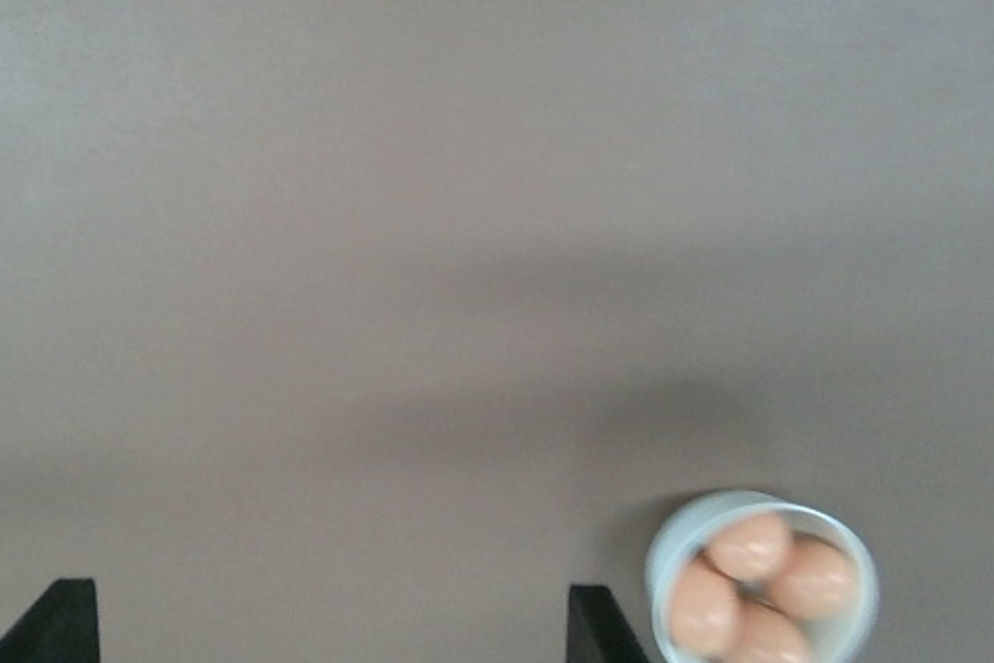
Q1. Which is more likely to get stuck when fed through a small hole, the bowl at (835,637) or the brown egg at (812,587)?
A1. the bowl

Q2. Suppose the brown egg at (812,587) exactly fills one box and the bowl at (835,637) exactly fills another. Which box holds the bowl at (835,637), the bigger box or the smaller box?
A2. the bigger box

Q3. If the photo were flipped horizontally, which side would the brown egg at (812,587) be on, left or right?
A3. left

